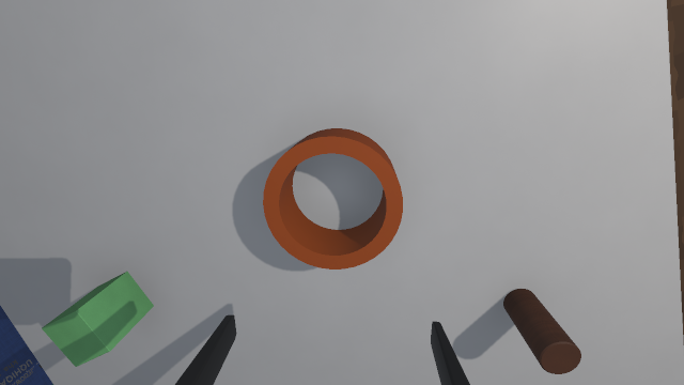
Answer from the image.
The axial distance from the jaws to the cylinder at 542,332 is 4.2 in.
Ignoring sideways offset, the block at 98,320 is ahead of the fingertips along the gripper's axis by 4.5 in.
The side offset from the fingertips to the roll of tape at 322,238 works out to 0.8 in to the left.
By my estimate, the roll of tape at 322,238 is 10.8 in from the camera.
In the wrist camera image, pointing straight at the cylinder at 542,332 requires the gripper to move down.
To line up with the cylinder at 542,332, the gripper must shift right.
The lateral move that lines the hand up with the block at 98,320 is 7.9 in to the left.
